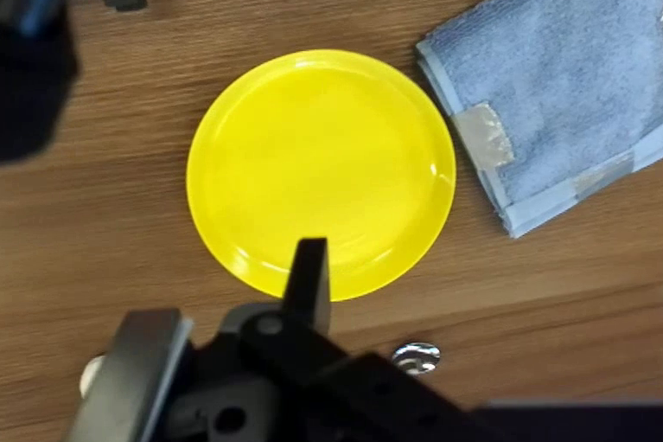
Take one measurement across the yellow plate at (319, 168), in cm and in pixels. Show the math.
Physical size ~ 18.6 cm
Opposite edges: (187, 164), (456, 184)
Size in the image = sqrt((456 - 187)**2 + (184 - 164)**2) = 270 px
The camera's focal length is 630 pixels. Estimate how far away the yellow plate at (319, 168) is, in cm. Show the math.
Depth = focal length * physical size / size in the image = 630 * 18.6 / 270 = 43.4 cm
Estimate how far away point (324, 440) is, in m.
0.095
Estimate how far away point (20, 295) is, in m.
0.442
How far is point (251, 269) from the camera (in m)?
0.454
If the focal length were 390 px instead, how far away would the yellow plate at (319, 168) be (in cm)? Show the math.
Depth = focal length * physical size / size in the image = 390 * 18.6 / 270 = 26.9 cm
